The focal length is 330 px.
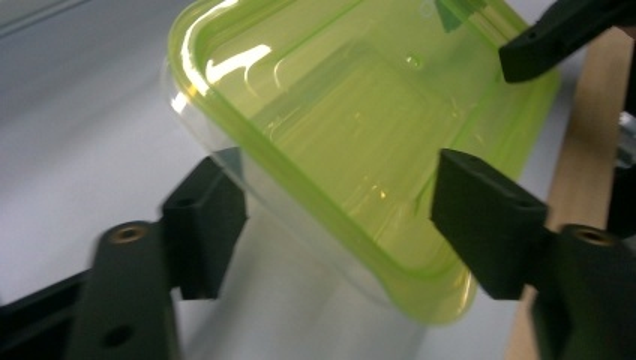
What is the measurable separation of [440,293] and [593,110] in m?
0.217

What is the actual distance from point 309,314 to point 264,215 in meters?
0.041

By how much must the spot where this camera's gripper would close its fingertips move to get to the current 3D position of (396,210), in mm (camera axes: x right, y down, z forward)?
(24, 11, 29)

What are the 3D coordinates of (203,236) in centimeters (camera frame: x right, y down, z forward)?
(-2.5, 1.2, 7.2)

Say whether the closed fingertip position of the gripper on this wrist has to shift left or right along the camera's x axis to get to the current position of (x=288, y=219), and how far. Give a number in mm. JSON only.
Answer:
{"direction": "left", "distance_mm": 21}

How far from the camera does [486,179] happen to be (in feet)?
0.273

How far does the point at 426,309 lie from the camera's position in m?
0.126

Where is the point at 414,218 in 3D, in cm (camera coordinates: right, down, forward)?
(4.2, 1.7, 14.2)

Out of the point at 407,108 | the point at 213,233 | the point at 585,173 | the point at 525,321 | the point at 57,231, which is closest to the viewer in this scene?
the point at 213,233

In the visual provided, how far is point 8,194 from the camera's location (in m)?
0.116

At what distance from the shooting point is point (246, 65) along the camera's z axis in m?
0.159

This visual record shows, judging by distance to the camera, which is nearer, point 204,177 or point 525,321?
point 204,177

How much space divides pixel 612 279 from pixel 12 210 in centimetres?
17.0

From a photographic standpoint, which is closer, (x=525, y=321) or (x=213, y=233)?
(x=213, y=233)

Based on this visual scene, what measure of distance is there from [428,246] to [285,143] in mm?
75

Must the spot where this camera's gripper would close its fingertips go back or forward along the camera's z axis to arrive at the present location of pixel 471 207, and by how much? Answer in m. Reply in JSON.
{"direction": "back", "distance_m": 0.024}

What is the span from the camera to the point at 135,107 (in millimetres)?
144

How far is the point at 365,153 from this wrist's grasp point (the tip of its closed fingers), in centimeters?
4.6

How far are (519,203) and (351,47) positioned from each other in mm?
137

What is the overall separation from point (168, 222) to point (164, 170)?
0.072 m

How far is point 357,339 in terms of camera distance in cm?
12.3

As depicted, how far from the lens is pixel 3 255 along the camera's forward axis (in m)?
0.107

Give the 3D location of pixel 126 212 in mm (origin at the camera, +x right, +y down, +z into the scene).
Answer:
(-73, 12, 123)

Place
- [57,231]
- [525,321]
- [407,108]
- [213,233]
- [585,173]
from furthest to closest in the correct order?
[585,173] → [407,108] → [525,321] → [57,231] → [213,233]

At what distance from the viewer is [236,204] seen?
0.316 ft

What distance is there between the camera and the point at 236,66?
15.6cm

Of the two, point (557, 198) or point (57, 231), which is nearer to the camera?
point (57, 231)
